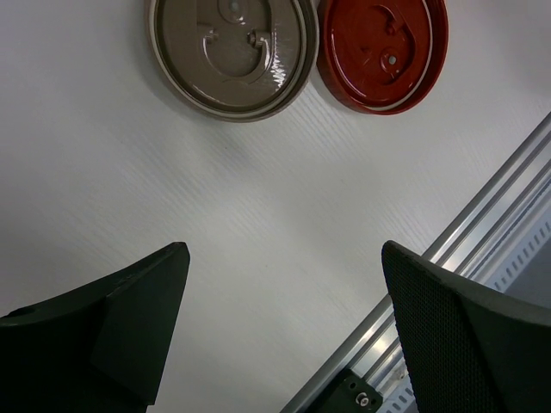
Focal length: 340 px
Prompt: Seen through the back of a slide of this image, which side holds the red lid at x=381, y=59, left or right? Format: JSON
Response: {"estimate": "left"}

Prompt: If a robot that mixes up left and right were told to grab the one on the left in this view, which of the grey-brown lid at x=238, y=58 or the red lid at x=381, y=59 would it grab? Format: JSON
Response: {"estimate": "the red lid"}

